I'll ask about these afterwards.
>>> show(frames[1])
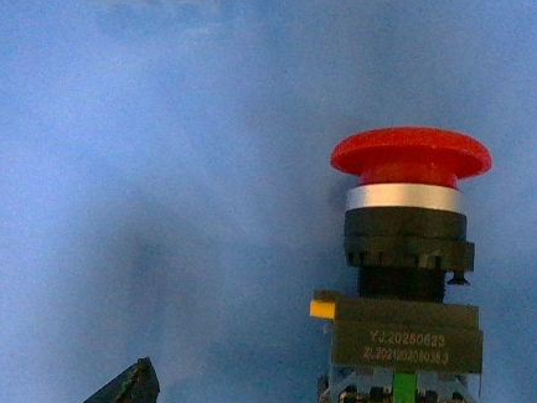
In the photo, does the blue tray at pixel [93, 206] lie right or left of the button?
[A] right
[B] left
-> B
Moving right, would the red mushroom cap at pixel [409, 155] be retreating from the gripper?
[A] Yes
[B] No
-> A
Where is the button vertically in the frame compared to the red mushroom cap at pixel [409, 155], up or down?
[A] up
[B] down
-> B
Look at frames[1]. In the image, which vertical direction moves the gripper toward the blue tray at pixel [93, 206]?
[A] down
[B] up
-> B
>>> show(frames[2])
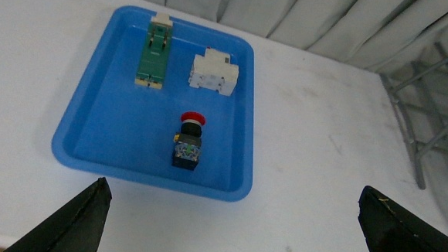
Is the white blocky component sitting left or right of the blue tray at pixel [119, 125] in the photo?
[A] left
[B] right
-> B
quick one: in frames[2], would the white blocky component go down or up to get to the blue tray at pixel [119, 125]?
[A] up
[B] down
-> B
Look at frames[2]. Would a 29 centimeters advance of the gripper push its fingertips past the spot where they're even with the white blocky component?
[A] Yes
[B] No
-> B
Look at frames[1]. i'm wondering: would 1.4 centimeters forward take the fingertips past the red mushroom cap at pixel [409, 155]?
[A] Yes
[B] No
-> B
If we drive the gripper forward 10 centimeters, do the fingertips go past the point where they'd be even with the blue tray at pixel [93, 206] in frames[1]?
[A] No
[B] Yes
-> B
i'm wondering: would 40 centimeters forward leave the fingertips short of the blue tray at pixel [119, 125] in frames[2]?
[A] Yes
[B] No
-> B
